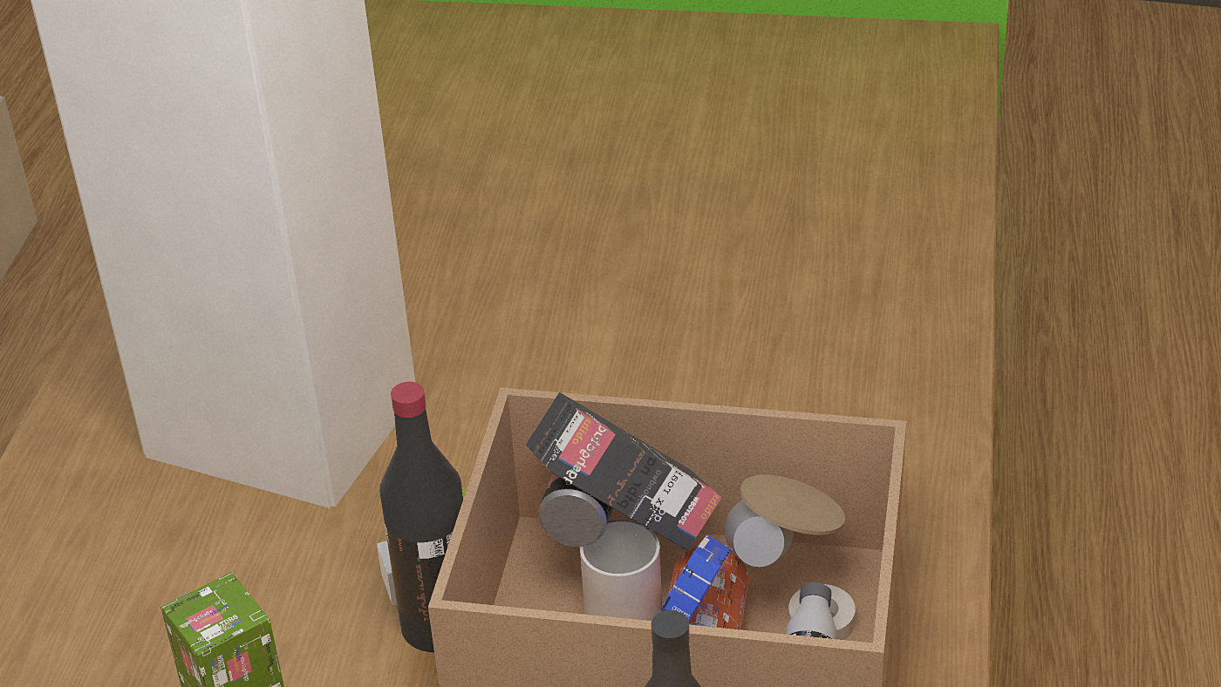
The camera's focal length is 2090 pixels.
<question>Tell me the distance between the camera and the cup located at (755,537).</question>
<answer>6 feet.</answer>
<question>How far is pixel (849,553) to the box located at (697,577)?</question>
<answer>1 foot.</answer>
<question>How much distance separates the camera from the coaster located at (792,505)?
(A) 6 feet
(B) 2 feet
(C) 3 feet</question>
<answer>(A)</answer>
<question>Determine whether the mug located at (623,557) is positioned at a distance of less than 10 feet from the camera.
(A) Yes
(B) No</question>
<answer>(A)</answer>
